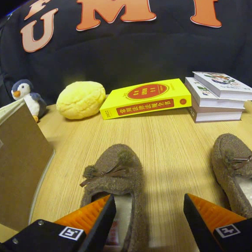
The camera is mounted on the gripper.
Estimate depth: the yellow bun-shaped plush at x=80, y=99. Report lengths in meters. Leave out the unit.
0.42
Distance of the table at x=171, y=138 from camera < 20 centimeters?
no
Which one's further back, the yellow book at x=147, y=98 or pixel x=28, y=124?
yellow book at x=147, y=98
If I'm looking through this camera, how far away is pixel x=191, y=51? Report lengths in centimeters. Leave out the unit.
54
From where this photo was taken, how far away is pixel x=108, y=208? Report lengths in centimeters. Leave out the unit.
11
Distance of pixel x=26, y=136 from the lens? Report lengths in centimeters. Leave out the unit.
24
